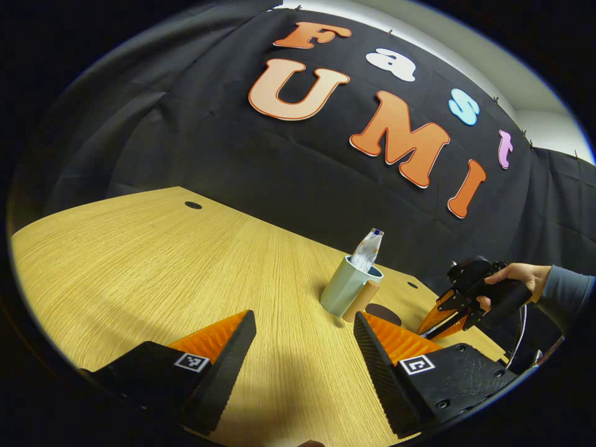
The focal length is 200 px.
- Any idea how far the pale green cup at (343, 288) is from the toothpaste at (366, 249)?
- Best guess: 3.4 inches.
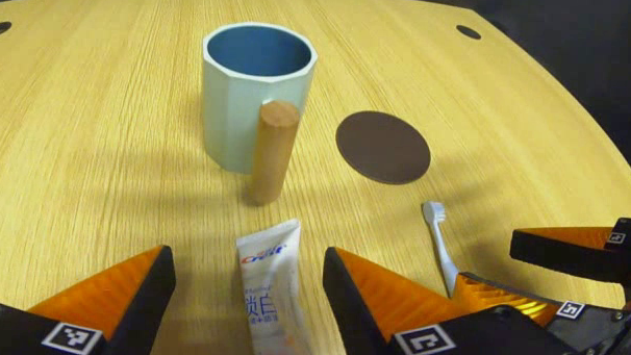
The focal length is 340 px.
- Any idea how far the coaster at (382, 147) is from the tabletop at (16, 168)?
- Best guess: 13.8 inches.
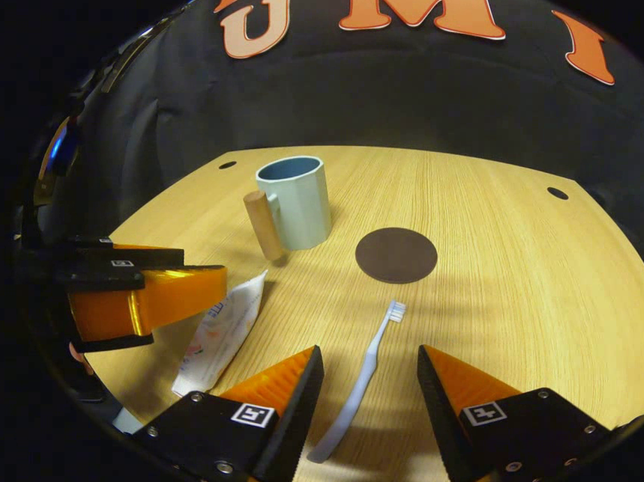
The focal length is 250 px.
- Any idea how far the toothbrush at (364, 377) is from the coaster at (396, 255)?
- Best guess: 5.8 inches.
